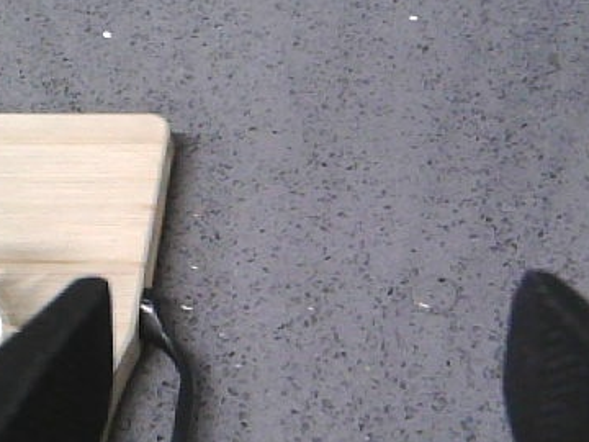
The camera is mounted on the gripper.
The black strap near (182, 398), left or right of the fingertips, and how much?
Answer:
Left: 0.044 m
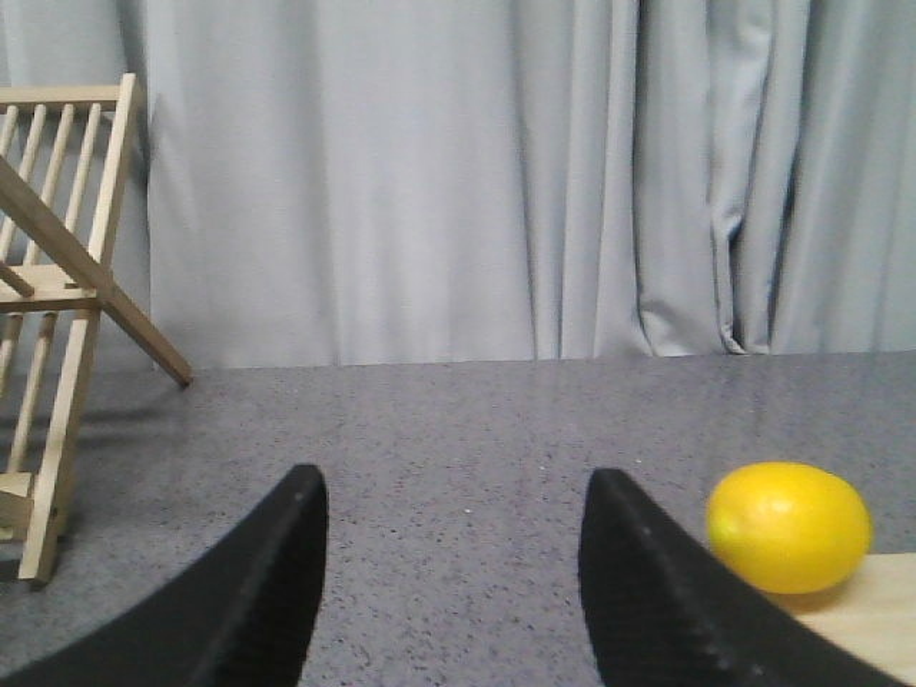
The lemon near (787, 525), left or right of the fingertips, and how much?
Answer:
Right: 0.157 m
